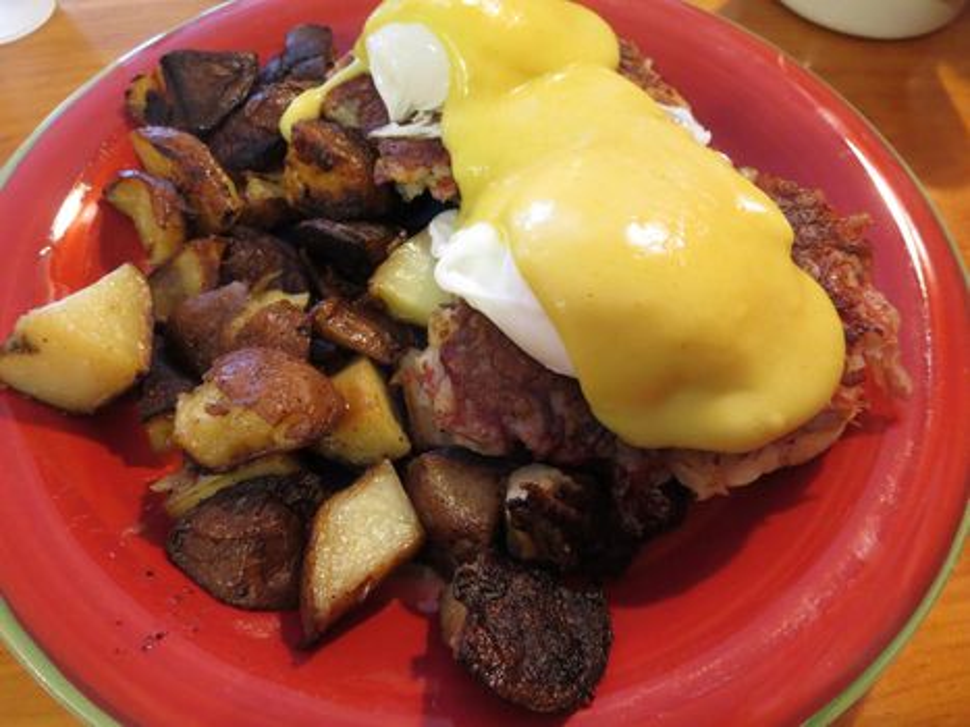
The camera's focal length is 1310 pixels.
Q1. closer one? point (104, 451) / point (711, 268)
A1. Point (711, 268)

Q2. Looking at this photo, what's the depth of the browned potato piece at (356, 547)? Measure in inches.
A2. 11.3 inches

Q3. Compute the depth of point (59, 279) in camera coordinates. Measure in inches.
A3. 13.0 inches

